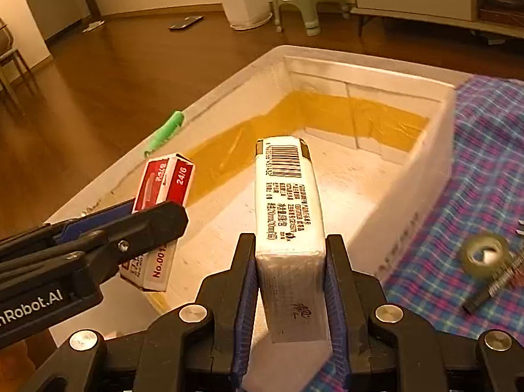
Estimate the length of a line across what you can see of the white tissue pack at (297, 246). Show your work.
Real size ≈ 2.1 cm
Edges: (257, 249), (325, 245)
Apparent size = √((325 - 257)² + (249 - 245)²) = 68 px
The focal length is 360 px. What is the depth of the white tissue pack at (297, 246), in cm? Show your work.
Distance = focal length · real size / apparent size = 360 · 2.1 / 68 = 11.1 cm
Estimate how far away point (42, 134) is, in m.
1.99
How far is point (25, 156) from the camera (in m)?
1.83
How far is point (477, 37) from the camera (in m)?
1.59
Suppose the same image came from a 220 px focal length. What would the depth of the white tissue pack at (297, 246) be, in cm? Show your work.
Distance = focal length · real size / apparent size = 220 · 2.1 / 68 = 6.8 cm
